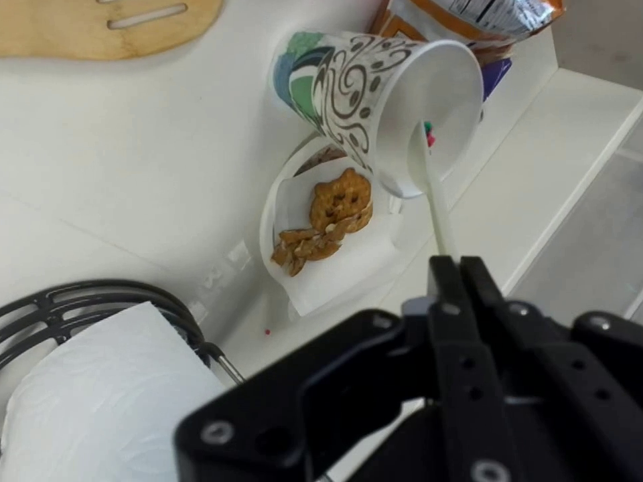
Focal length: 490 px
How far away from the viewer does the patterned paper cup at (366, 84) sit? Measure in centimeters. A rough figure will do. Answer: 25 cm
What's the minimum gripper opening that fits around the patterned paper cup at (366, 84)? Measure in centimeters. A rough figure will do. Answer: 7 cm
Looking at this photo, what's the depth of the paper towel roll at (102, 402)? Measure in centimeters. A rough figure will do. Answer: 24 cm
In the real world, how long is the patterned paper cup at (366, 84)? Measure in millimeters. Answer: 106 mm
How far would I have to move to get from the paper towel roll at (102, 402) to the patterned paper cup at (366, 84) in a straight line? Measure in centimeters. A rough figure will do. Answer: 20 cm
